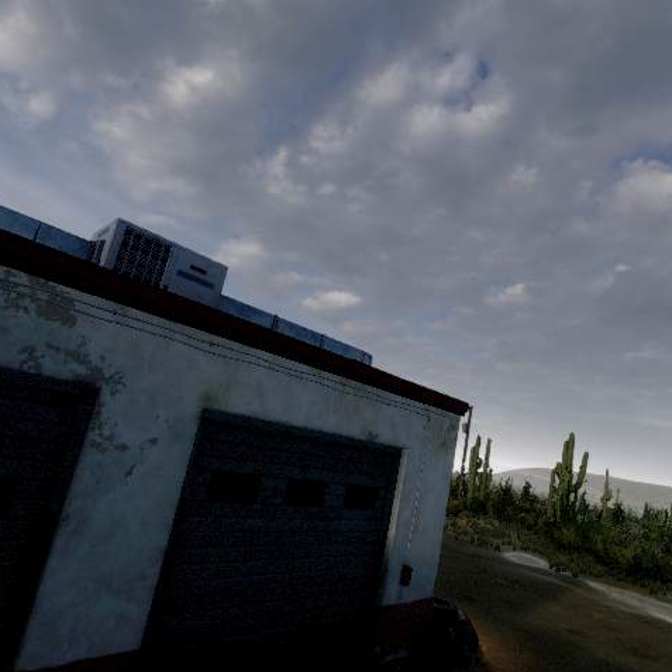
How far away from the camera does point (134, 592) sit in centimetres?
441

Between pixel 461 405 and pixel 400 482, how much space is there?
1952 millimetres

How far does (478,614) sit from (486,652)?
8.32 feet

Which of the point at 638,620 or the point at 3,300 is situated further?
the point at 638,620

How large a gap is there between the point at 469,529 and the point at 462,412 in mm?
23121

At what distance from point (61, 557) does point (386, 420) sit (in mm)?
4303

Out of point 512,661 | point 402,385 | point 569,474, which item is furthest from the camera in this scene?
point 569,474

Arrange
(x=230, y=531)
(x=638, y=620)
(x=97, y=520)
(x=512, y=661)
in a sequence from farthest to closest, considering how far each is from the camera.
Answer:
1. (x=638, y=620)
2. (x=512, y=661)
3. (x=230, y=531)
4. (x=97, y=520)

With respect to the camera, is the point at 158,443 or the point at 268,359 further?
the point at 268,359

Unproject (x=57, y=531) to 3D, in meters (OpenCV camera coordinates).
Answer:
(-2.41, 1.72, 4.05)

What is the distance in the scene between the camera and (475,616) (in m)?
10.2

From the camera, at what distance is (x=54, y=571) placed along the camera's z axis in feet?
13.1

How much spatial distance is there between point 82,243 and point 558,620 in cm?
1375

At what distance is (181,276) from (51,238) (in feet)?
4.46

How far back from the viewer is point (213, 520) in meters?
5.14

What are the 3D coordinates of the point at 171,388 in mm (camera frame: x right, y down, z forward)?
(-1660, 549, 4715)

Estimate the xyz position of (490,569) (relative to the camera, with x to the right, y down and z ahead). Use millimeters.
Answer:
(5828, 8770, 16150)

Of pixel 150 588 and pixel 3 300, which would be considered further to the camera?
pixel 150 588

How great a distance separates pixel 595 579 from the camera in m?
18.9

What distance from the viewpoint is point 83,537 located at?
4.15 m

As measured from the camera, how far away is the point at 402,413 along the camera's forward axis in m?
7.12

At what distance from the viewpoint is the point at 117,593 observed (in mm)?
4309

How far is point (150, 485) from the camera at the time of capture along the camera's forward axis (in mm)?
4539
